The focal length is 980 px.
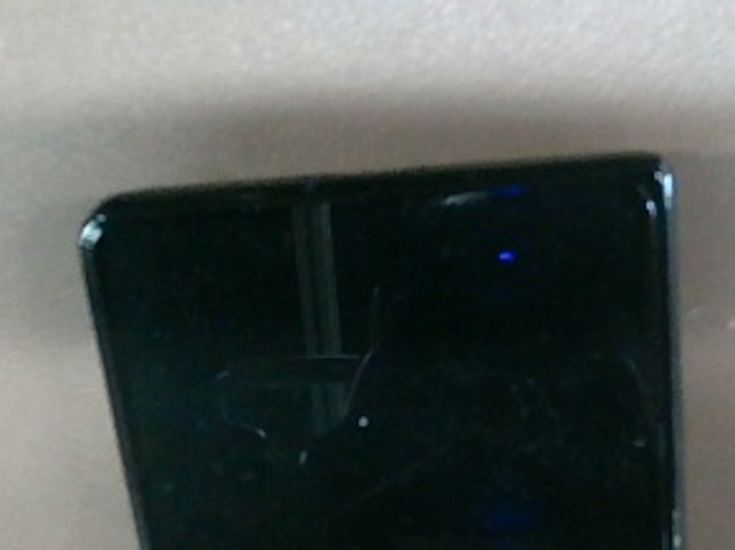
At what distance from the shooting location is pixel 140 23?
126mm

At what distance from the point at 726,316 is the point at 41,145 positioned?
8.9cm

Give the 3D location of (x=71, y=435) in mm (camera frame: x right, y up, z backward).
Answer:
(-40, -22, -139)

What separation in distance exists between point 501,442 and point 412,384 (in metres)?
0.01

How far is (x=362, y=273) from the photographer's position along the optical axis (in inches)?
4.66

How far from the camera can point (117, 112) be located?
0.13 metres

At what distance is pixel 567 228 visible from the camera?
11.2 cm

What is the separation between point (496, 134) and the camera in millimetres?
122

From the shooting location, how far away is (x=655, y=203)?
110 mm

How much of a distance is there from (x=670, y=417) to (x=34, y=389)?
3.33 inches

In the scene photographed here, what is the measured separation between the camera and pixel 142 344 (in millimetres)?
126

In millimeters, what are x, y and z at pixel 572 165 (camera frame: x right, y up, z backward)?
(24, 13, -112)

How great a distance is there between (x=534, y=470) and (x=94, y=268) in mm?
59

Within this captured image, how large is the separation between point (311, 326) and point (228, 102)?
0.03 metres

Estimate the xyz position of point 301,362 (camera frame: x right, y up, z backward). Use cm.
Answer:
(-0.8, -1.1, -12.2)

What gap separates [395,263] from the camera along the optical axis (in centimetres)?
11.7

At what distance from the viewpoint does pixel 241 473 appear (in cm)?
12.7

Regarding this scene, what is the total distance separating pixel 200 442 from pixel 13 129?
0.149ft
